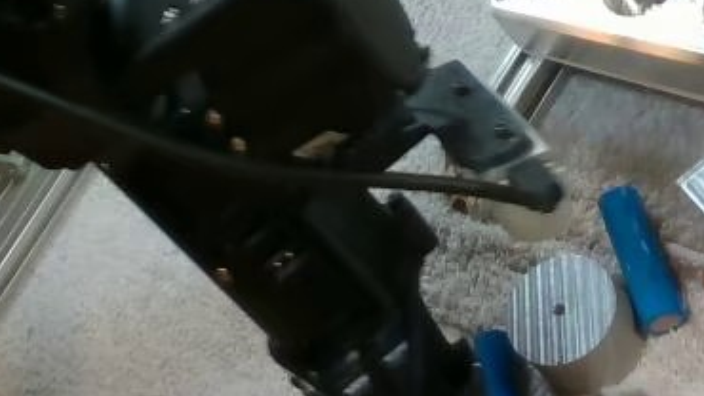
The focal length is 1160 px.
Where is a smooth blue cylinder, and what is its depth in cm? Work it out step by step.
Pixel: (651, 286)
Edges: (620, 266), (665, 252)
Span in pixels = sqrt((665 - 620)^2 + (266 - 252)^2) = 47 px
Actual span: about 1.9 cm
Distance = focal length * actual span / span in pixels = 1160 * 1.9 / 47 = 46.9 cm
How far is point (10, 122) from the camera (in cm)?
35.2
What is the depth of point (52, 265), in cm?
76.0
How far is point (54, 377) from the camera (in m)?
0.697
